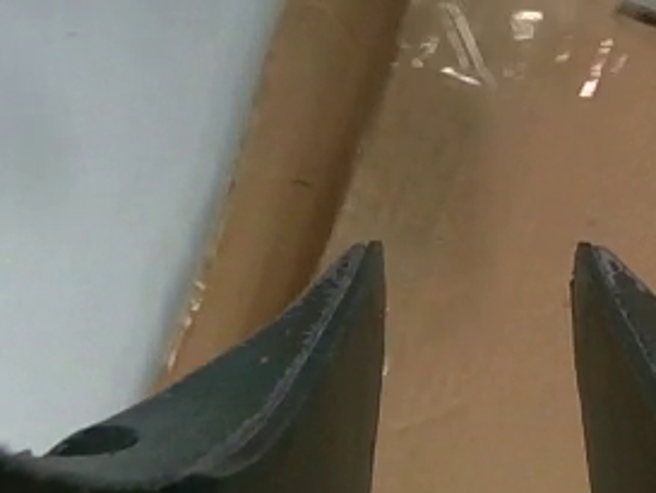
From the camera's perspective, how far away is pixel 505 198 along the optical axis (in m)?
0.21

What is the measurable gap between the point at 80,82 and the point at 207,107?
0.03 metres

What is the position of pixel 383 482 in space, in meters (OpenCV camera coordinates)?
(0.013, 0.056, 0.230)

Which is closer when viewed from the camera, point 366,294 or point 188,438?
point 188,438

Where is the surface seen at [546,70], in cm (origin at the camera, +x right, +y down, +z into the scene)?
(4.8, -3.9, 20.2)

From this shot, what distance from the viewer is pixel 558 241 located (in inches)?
8.33

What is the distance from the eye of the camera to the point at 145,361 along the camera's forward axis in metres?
0.27

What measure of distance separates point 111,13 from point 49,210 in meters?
0.06

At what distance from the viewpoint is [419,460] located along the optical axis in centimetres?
22.8

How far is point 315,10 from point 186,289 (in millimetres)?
81

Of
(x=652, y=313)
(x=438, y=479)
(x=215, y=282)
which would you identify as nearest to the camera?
(x=652, y=313)

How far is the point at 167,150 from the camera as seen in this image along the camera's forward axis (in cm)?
24.8

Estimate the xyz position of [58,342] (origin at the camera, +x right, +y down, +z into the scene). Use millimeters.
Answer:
(-71, 25, 268)

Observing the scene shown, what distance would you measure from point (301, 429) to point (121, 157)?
0.18 metres

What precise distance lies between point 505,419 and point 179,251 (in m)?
0.10

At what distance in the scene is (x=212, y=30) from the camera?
9.36 inches

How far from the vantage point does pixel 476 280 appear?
0.708ft

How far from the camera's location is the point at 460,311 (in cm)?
21.8

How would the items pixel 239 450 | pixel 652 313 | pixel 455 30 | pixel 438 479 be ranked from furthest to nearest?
pixel 438 479
pixel 455 30
pixel 652 313
pixel 239 450

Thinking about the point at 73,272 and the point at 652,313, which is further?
the point at 73,272

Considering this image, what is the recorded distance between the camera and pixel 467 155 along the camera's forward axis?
0.21 metres

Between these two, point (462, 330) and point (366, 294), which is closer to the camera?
point (366, 294)

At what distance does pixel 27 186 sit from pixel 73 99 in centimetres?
2.6
